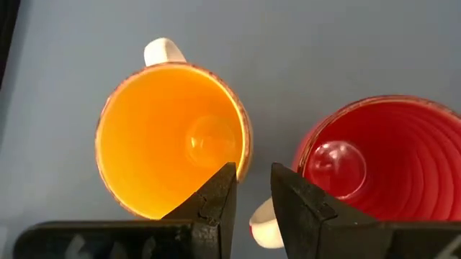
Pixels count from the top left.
Is the white handle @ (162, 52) positioned to the left of the end effector? True or false?

True

Measured from the camera's view, what's the offset of the orange-yellow mug @ (149, 132) from the white handle @ (162, 52) in left/right, up/down and forward/back? Report lengths in meters.

Left 0.012 m; down 0.051 m; forward 0.010 m

